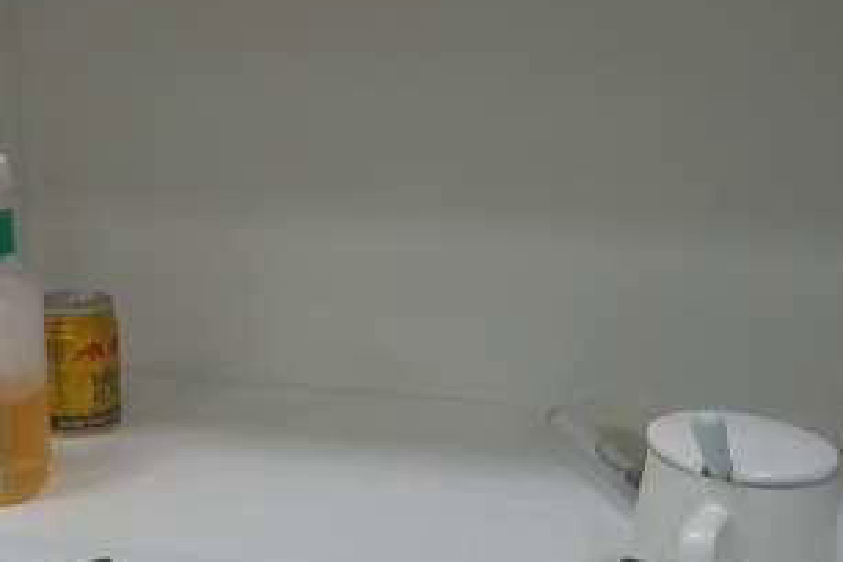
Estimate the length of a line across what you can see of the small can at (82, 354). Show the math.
True span ~ 9.5 cm
Edges: (80, 292), (86, 429)
Span in the image = sqrt((86 - 80)**2 + (429 - 292)**2) = 137 px
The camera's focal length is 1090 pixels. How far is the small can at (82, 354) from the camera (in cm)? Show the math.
Depth = focal length * true span / span in the image = 1090 * 9.5 / 137 = 75.6 cm
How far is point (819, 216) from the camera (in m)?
0.746
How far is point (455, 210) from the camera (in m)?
0.803
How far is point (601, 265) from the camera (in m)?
0.789
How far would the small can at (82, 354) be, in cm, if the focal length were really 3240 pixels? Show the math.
Depth = focal length * true span / span in the image = 3240 * 9.5 / 137 = 224.7 cm
